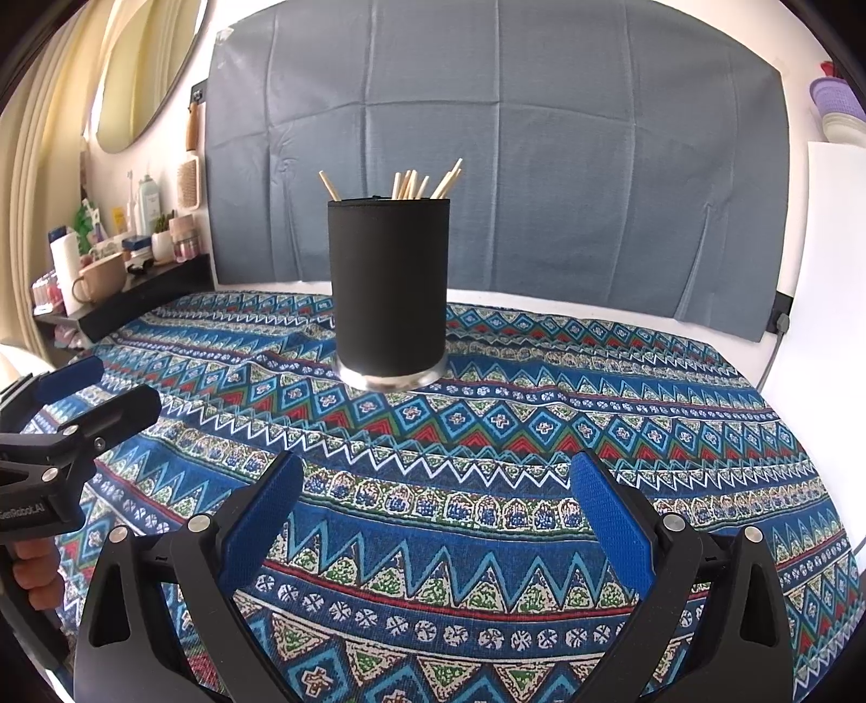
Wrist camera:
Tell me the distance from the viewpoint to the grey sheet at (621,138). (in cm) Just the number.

35.6

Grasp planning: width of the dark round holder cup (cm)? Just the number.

10.1

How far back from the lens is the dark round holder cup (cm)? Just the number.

24.5

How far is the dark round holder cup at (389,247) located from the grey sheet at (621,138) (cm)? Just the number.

41.6

